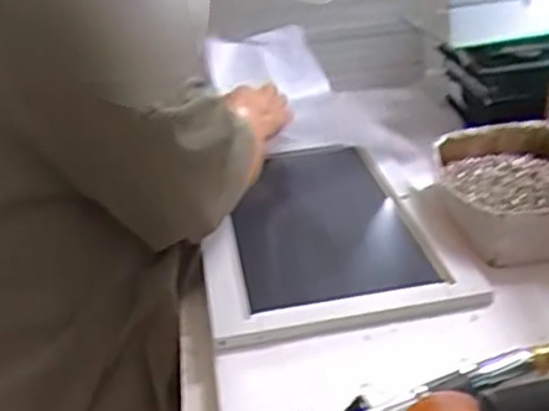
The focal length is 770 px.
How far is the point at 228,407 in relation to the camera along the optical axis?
62.2cm

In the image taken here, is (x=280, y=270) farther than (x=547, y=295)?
Yes

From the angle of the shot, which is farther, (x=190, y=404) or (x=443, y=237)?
(x=443, y=237)

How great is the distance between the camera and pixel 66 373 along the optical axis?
803 mm

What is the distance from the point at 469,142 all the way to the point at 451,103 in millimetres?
271

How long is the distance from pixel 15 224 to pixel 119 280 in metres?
0.114

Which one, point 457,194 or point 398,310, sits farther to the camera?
point 457,194

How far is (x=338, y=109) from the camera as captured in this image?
106.3cm

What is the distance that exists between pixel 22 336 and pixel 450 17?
0.776 meters

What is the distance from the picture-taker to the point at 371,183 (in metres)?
1.094

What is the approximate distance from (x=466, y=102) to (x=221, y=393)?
2.082ft

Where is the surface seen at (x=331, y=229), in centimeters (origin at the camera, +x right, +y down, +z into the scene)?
(8.3, 3.5, 111.4)

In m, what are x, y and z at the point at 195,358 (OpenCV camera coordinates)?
(-0.073, 0.140, 0.710)

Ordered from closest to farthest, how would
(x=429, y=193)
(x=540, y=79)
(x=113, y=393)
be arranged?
(x=113, y=393) < (x=429, y=193) < (x=540, y=79)

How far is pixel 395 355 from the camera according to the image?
2.151 feet

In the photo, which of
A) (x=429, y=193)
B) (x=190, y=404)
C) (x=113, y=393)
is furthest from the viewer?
(x=429, y=193)

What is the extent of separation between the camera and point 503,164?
0.908 metres

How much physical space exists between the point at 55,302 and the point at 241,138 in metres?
0.260

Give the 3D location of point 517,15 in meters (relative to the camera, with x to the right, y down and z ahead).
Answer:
(0.384, -0.301, 1.204)

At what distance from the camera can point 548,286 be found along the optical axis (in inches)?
28.14

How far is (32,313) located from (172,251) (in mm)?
160

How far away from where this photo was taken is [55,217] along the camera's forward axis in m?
0.751

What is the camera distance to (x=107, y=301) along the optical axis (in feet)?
2.585
